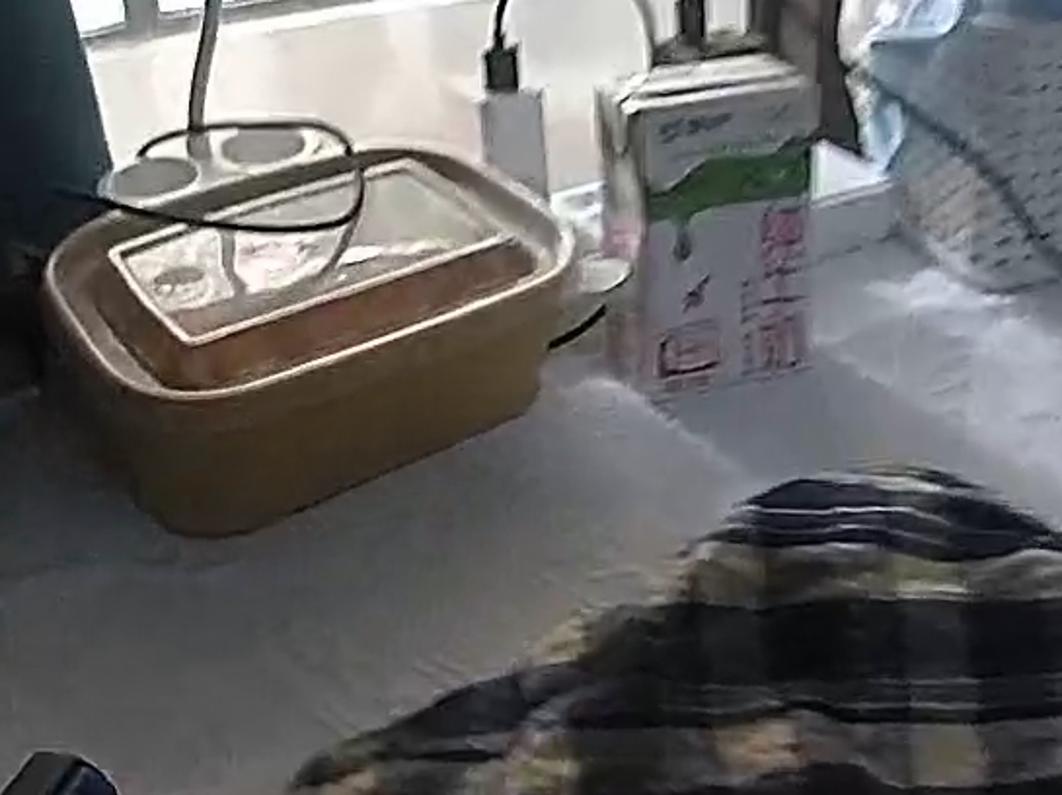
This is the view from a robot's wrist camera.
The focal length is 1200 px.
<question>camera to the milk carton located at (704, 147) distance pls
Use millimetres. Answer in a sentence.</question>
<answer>The distance between the camera and the milk carton located at (704, 147) comes out to 367 mm.</answer>
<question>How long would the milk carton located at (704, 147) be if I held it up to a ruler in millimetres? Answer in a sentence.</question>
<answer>At full length, the milk carton located at (704, 147) measures close to 111 mm.</answer>
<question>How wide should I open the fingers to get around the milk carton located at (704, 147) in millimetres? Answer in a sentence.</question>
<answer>The real width of the milk carton located at (704, 147) is roughly 68 mm.</answer>
